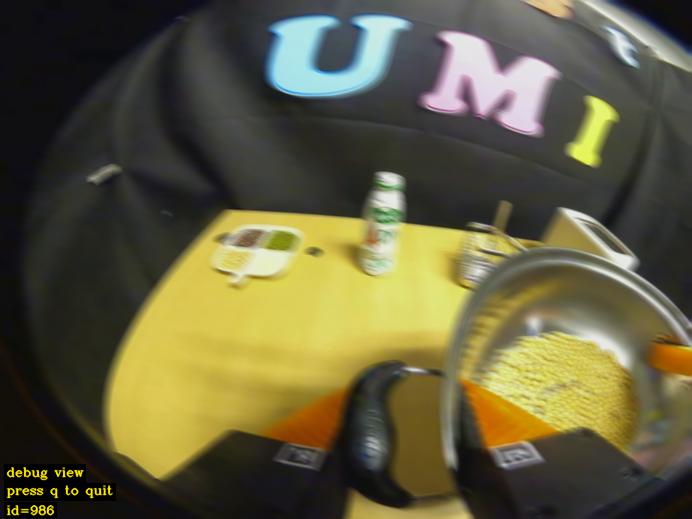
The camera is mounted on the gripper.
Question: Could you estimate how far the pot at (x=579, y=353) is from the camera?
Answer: about 146 millimeters

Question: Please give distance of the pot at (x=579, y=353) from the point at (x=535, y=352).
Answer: about 54 millimeters

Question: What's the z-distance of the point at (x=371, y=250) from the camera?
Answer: about 448 millimeters

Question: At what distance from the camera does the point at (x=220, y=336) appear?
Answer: about 353 millimeters

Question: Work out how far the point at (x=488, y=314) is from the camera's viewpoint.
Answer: about 155 millimeters

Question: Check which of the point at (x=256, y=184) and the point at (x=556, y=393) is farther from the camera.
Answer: the point at (x=256, y=184)

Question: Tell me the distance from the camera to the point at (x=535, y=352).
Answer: about 158 millimeters

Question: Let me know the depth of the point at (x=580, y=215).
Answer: about 426 millimeters

